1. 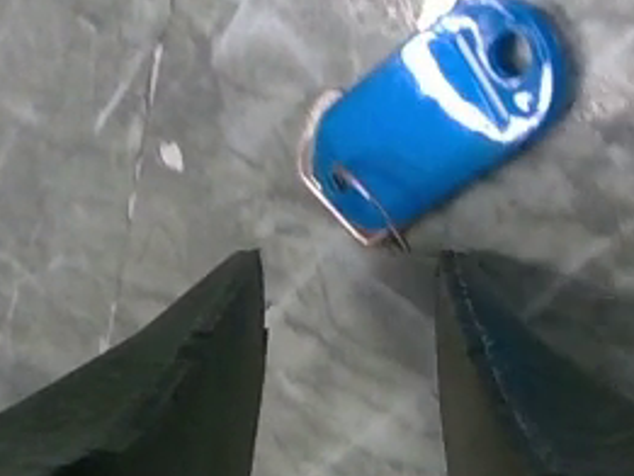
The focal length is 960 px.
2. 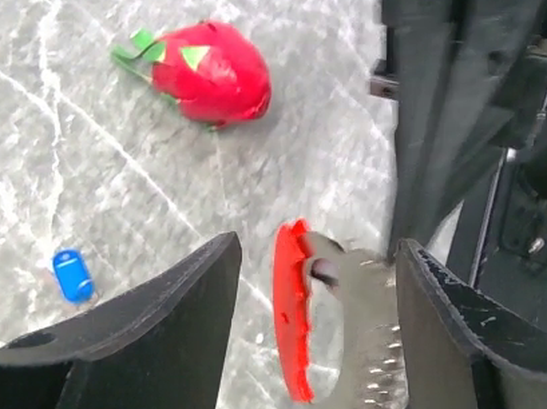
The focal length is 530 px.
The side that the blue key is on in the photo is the left.
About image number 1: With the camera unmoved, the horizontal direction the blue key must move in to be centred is left.
